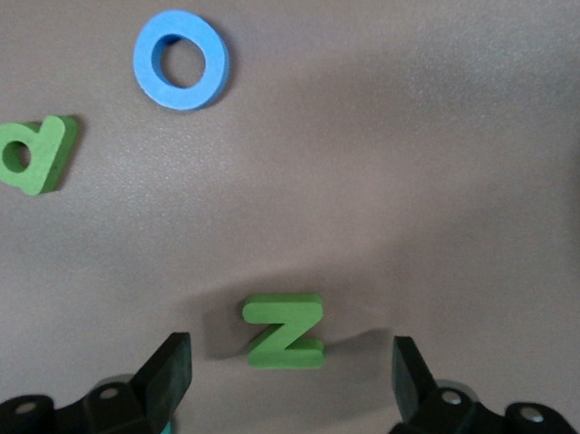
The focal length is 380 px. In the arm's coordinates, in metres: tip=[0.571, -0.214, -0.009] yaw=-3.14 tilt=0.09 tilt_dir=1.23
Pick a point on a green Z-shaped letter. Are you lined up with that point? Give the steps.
Green Z-shaped letter: pixel (284, 331)
Spot straight below the gripper: (291, 356)
Error right in the picture ≈ -0.002 m
Error up in the picture ≈ 0.018 m
Picture right, in the arm's axes = (cos(yaw), sin(yaw)) = (cos(-3.14), sin(-3.14)) = (-1.000, -0.002)
Picture up, in the arm's axes = (-sin(yaw), cos(yaw)) = (0.002, -1.000)
Move = error right * picture right + error up * picture up = -0.002 * (-1.000, -0.002) + 0.018 * (0.002, -1.000) = (0.002, -0.018) m
Target = tip + move = (0.571, -0.214) + (0.002, -0.018) = (0.573, -0.232) m
Distance to move = sqrt(0.002^2 + (-0.018)^2) = 0.018 m
Lined up (within 0.02 m)? 0.018 < 0.02, so yes
